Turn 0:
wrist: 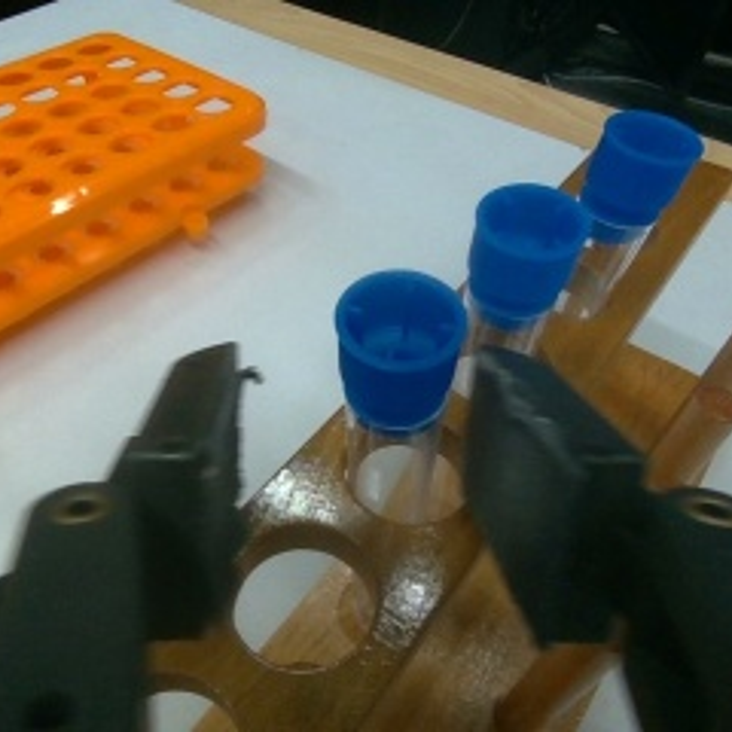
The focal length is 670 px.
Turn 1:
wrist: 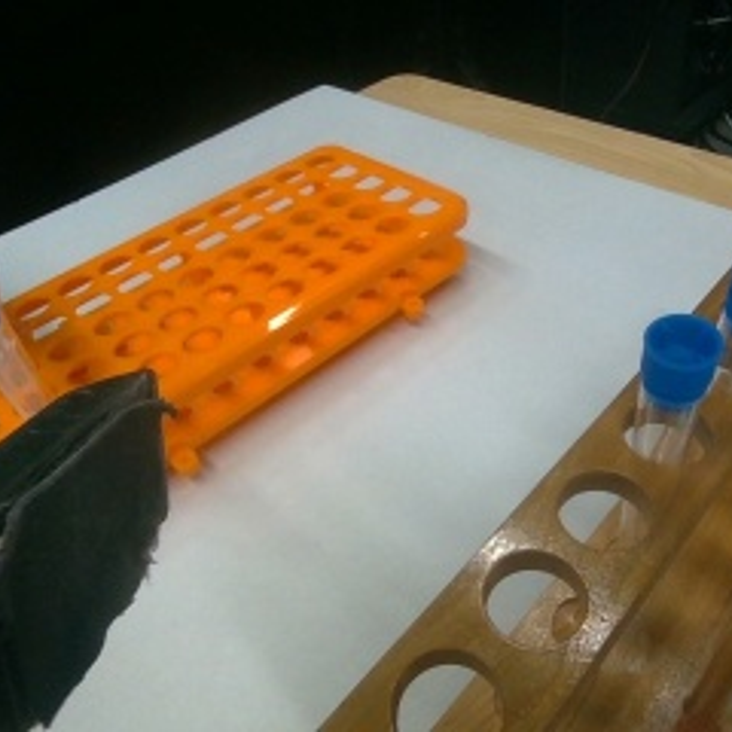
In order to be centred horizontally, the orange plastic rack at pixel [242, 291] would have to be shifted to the right.
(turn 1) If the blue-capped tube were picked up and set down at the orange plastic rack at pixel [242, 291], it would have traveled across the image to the left.
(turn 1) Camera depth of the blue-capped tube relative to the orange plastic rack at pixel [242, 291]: closer.
